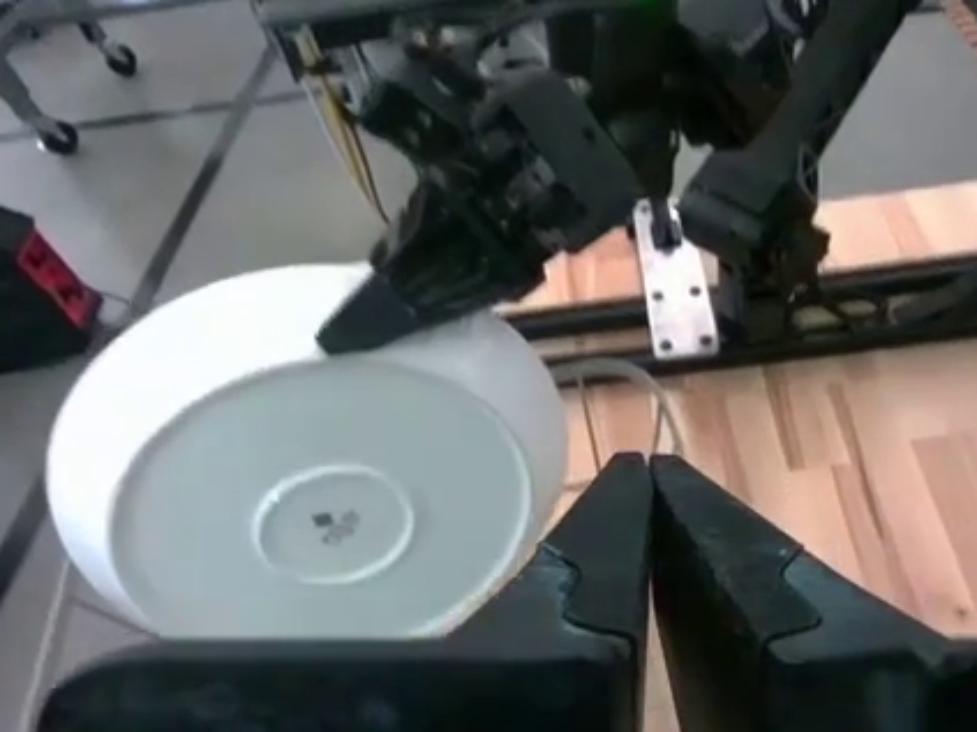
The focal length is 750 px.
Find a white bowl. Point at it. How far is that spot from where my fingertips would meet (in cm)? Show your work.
Where the fingertips would meet: at (648, 484), depth ≈ 11.0 cm
White bowl: at (303, 495), depth ≈ 30.5 cm
Ahead = object depth − fingertip depth = 30.5 − 11.0 = 19.5 cm
Right of the fingertips ≈ -12.3 cm
Down from the fingertips ≈ 3.9 cm
Total distance = √(ahead² + right² + down²) = √(19.5² + (-12.3)² + 3.9²) = 23.4 cm
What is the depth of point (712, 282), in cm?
61.3
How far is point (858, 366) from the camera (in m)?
0.560
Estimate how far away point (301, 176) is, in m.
2.386
